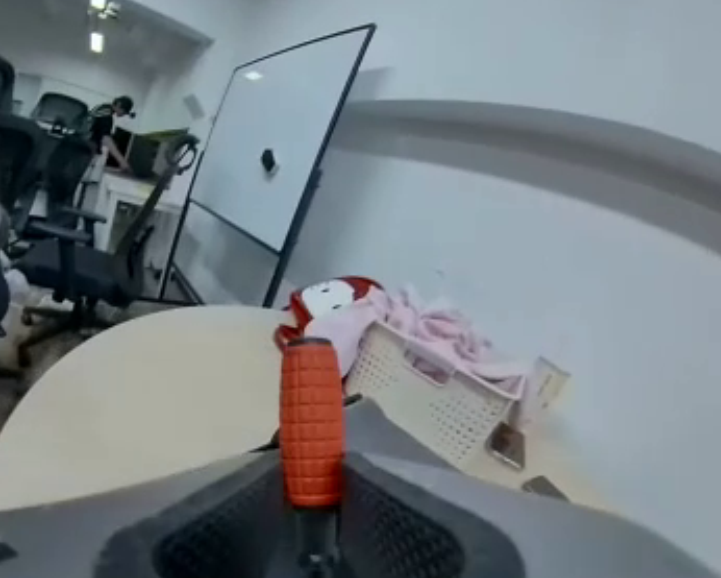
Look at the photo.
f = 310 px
(1) How far is it from pixel (88, 94) over to pixel (32, 155)? [m] Leave out the unit.
Solution: 3.98
(2) Pixel (294, 257) from pixel (240, 170), distance? [m] Leave out the unit.
Solution: 0.51
(3) How far away from the viewer does pixel (294, 257) sit? [m] Leave out the unit.
Solution: 1.49
(4) So how far away from us is pixel (88, 94) in this picture? [m] Leave out the unit.
Solution: 3.38
